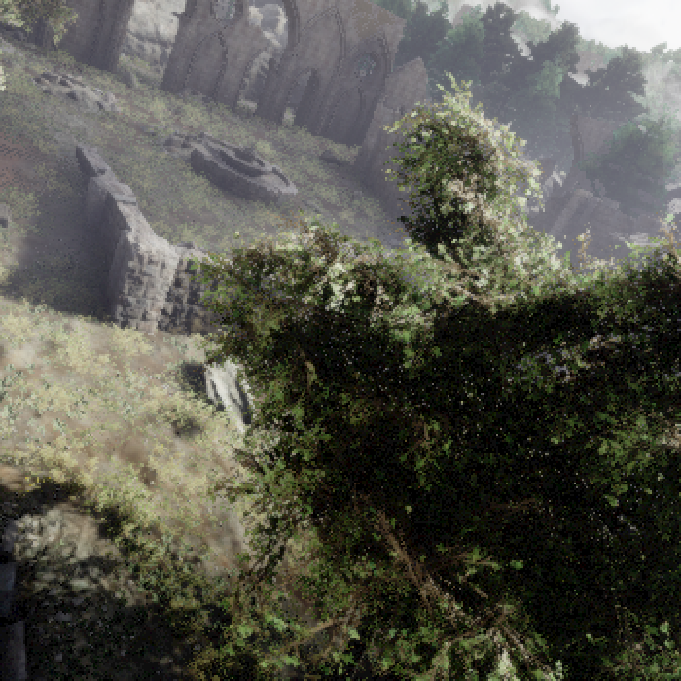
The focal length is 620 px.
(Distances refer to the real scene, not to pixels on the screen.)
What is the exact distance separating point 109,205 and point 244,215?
9.02 meters

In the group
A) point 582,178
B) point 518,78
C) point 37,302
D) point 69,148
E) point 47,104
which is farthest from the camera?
point 518,78

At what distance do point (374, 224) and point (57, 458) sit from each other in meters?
26.2

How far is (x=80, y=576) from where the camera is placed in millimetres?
10335

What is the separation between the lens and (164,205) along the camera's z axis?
24.2 metres

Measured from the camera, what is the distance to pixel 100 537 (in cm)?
1115

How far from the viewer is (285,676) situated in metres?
11.1

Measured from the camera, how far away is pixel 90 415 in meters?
13.7

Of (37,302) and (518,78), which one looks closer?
(37,302)

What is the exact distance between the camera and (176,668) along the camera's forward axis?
1002cm

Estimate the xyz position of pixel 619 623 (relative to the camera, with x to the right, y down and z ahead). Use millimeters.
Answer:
(2594, 2647, 6189)

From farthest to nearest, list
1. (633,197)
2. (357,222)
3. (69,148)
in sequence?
(633,197) → (357,222) → (69,148)

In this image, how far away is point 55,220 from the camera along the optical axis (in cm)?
1926

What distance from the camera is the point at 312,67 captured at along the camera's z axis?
142 ft

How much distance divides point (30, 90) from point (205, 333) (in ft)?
52.6

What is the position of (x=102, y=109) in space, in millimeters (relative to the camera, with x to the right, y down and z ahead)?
(-11525, -11146, 28753)

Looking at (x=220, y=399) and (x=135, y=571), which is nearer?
(x=135, y=571)

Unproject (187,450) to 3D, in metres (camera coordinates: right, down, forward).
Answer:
(-3.62, 2.54, 14.41)

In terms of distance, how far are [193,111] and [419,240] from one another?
30818mm

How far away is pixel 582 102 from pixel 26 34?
69765mm

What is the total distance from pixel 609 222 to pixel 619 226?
684mm

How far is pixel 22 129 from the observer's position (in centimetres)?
2289

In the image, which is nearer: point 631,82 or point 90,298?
point 90,298
